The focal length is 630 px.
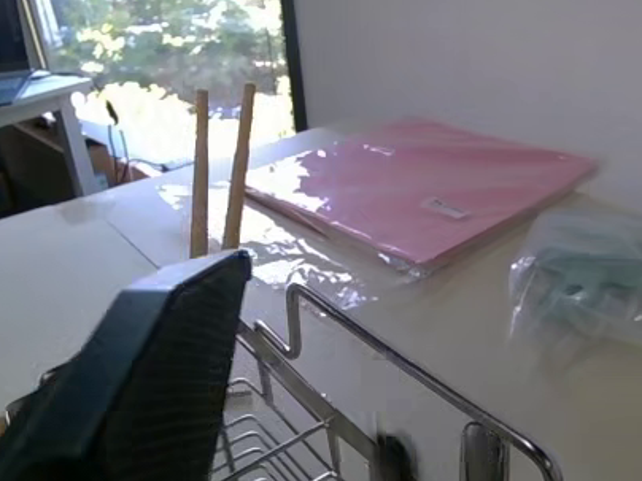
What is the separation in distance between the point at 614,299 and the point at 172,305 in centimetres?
42.4

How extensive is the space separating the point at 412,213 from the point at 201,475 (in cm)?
57.3

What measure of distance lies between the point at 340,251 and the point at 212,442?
20.45 inches

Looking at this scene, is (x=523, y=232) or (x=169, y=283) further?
(x=523, y=232)

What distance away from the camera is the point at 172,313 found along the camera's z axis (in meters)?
0.076

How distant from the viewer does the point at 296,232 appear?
64.8 cm

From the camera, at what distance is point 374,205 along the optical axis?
0.668m

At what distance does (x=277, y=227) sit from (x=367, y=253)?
0.116 meters

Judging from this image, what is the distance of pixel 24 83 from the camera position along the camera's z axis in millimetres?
1240

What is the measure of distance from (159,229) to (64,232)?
0.111m

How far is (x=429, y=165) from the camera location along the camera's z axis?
2.460 feet

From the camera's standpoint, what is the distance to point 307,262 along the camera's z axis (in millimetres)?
593

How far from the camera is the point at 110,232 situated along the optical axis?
70.4 cm

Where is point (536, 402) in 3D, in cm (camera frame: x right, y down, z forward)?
(13.4, 10.1, 38.1)

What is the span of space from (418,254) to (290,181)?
0.245 meters

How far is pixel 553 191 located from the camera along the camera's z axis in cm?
65.1

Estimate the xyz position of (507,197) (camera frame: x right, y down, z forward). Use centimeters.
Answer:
(19.7, -4.5, 64.6)

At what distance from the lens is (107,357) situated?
0.224 ft

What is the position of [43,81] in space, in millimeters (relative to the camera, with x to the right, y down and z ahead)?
(-544, -314, 1275)
